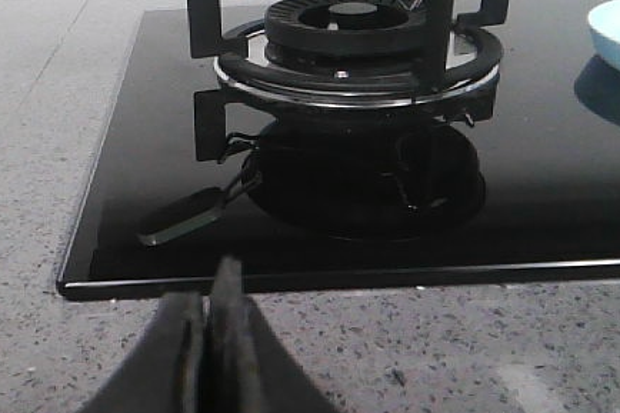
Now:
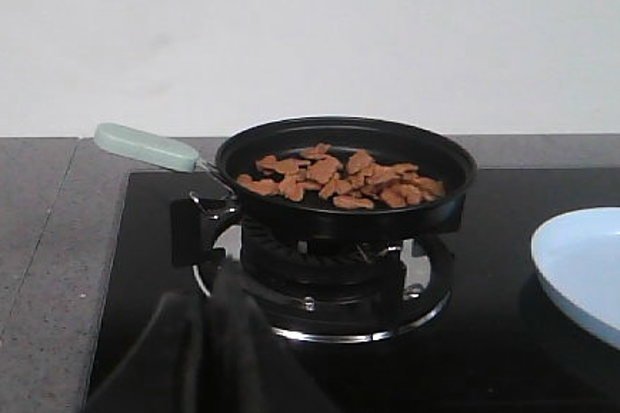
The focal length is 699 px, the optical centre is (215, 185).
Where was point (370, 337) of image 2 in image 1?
[411, 102]
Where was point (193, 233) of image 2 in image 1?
[213, 16]
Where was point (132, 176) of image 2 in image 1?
[146, 16]
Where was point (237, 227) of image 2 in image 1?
[262, 32]
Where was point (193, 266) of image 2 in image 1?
[213, 57]
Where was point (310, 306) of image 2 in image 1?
[344, 77]
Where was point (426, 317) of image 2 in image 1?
[474, 84]
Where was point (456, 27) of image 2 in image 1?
out of view
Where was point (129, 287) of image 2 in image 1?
[145, 85]
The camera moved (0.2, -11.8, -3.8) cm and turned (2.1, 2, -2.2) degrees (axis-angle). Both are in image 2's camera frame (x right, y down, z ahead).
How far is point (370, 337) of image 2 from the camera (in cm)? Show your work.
Match in image 1: (411, 102)
Lens distortion: small
With the camera's turn undone = (411, 102) rotated by (-2.1, -2, 2.2) degrees = (387, 136)
Shift in y = 136 - 337 = -201 px
Pixels from centre = 136 - 185 = -49 px
Depth = (focal length * move down - pixels from centre * move ahead) / shift = (699 * (-11.8) - (-49) * (-3.8)) / (-201) = (-8248.2 - 186.2) / (-201) = -8434.4 / (-201) = 42.0 cm
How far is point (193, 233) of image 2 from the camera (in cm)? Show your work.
Match in image 1: (213, 16)
Lens distortion: small
With the camera's turn undone = (213, 16) rotated by (-2.1, -2, 2.2) degrees = (195, 42)
Shift in y = 42 - 233 = -191 px
Pixels from centre = 42 - 185 = -143 px
Depth = (focal length * move down - pixels from centre * move ahead) / shift = (699 * (-11.8) - (-143) * (-3.8)) / (-191) = (-8248.2 - 543.4) / (-191) = -8791.6 / (-191) = 46.0 cm
